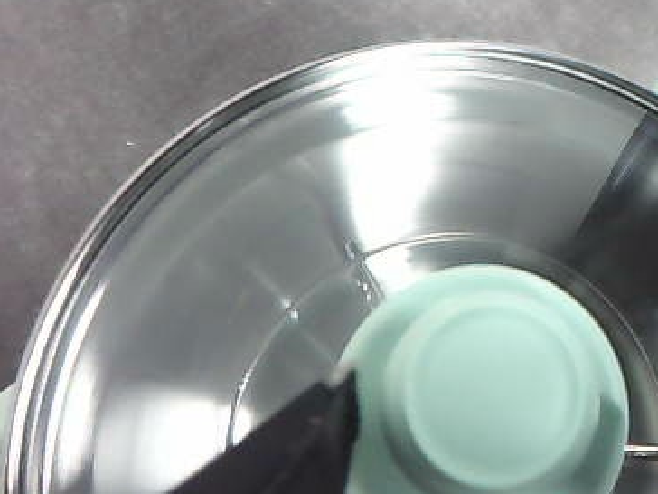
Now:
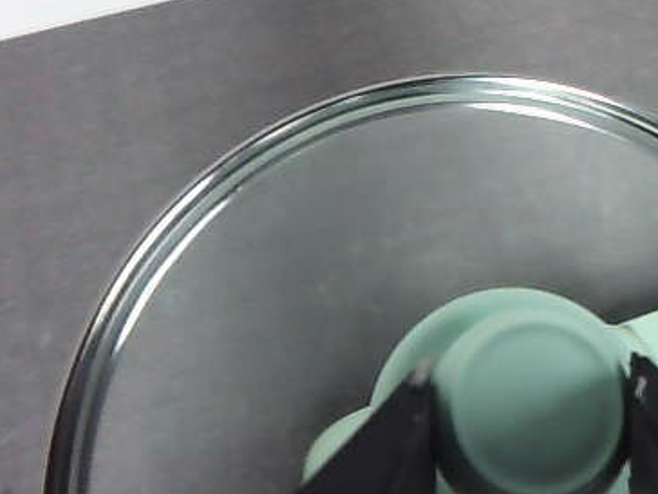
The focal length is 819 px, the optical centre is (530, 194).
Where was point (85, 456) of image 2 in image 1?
moved
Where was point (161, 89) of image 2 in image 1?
out of view
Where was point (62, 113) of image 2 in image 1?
out of view
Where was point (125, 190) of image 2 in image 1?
out of view
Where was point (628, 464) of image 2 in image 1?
on the gripper
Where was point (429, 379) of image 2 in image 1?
on the gripper
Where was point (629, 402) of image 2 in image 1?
on the gripper
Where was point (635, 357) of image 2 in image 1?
on the gripper
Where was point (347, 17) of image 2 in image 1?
out of view
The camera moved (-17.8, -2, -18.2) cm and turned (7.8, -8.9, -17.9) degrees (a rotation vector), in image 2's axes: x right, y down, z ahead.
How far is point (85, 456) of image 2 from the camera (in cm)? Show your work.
Match in image 1: it moved, so can't triangulate
Depth ~ 14.8 cm
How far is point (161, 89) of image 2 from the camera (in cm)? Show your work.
Match in image 1: out of view, so can't triangulate
Depth ~ 51.6 cm
